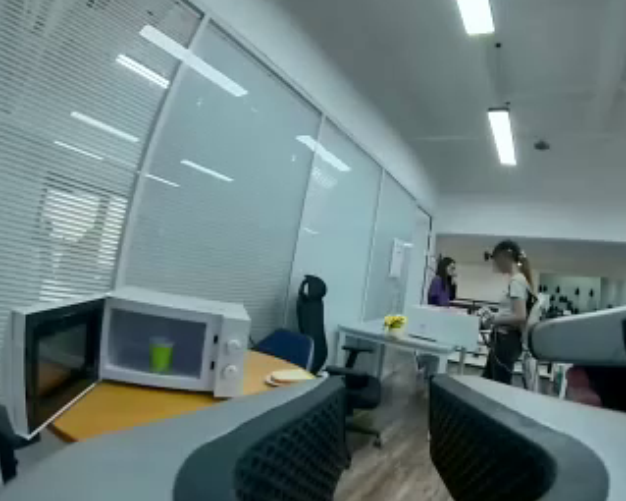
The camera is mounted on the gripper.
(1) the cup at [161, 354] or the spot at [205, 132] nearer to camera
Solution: The cup at [161, 354]
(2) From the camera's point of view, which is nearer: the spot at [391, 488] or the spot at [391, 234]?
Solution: The spot at [391, 488]
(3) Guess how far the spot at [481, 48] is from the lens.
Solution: 2.42 m
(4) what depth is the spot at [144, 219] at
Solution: 1.38 m
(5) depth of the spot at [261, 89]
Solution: 1.82 m
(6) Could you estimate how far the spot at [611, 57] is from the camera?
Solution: 1.82 m
